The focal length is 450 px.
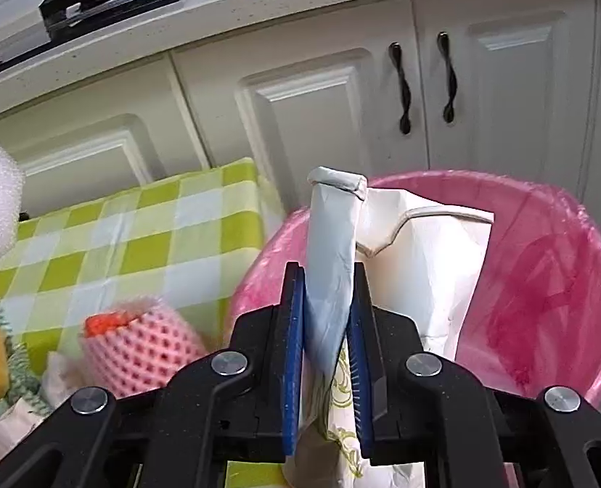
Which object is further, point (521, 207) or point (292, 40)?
point (292, 40)

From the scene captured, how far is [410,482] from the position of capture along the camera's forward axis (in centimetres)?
10.1

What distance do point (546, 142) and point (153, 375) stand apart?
25.71 inches

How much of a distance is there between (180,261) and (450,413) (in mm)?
400

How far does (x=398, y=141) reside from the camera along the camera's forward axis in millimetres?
594

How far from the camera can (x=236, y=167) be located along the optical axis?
543mm

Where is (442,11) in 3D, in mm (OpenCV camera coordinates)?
(175, -281, 474)

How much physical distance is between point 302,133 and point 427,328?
48.5cm

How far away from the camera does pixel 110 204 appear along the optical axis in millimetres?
547

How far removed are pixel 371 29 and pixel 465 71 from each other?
147 mm

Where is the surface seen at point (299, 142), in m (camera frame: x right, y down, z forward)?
(-0.002, -0.133, 0.577)

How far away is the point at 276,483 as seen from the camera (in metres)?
0.263

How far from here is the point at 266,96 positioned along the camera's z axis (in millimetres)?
530

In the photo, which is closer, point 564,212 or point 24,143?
point 564,212

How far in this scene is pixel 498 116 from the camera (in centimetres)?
58.6

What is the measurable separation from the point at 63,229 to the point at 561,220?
553 mm

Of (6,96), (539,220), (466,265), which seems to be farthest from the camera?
(6,96)

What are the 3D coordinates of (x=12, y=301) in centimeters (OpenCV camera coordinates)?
(-33.7, 8.1, 44.7)

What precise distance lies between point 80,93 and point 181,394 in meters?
0.527

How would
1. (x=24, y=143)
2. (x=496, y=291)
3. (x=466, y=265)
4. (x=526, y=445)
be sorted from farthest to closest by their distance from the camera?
1. (x=24, y=143)
2. (x=496, y=291)
3. (x=466, y=265)
4. (x=526, y=445)

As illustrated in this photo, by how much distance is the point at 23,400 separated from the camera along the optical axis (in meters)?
0.277

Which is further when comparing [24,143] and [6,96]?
[24,143]

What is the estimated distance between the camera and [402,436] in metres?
0.068
